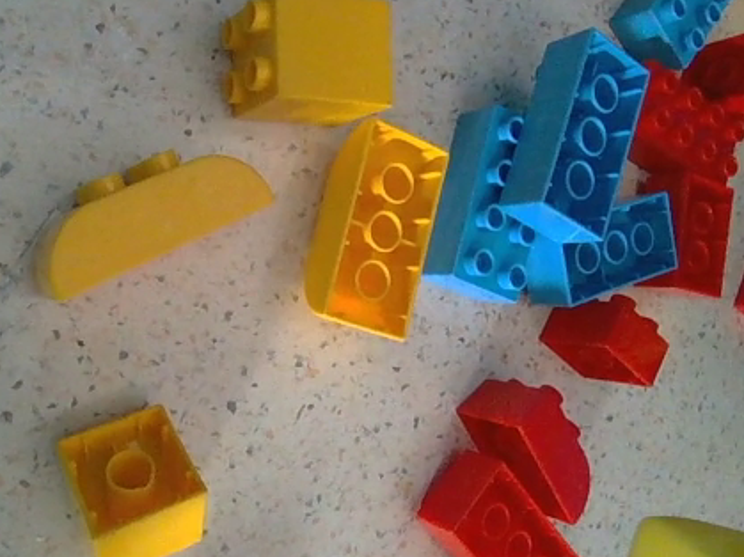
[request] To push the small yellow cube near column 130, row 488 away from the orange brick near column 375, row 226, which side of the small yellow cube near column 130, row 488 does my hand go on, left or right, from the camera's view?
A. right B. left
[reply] A
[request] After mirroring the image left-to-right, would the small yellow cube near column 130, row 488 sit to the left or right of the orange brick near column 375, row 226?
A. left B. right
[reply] B
